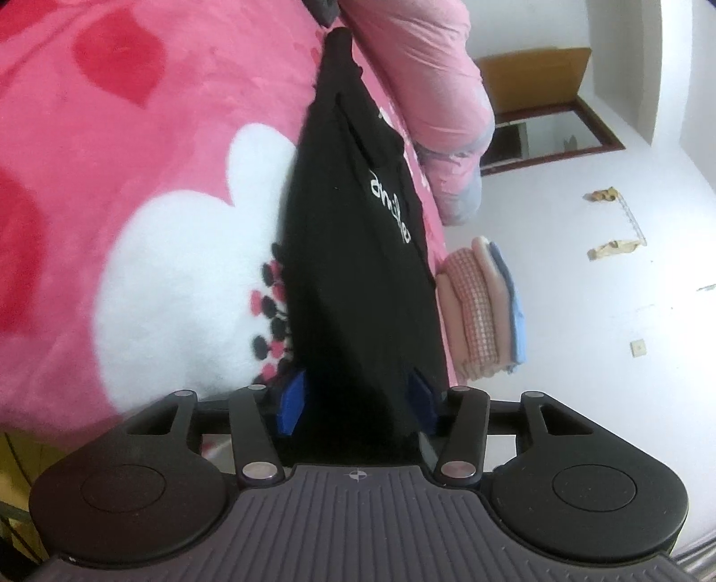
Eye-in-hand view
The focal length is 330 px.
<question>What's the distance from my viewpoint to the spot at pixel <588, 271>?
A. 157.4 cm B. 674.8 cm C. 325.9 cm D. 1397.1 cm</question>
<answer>A</answer>
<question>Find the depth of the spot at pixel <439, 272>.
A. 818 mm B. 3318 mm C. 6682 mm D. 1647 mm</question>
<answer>A</answer>
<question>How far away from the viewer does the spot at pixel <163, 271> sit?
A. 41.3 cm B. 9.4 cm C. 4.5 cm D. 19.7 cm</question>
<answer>B</answer>
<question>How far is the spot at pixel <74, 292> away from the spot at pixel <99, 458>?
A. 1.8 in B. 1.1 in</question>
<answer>A</answer>
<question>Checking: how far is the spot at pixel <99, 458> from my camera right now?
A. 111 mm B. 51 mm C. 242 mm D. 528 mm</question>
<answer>B</answer>
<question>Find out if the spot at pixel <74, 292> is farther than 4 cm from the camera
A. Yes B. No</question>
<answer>A</answer>
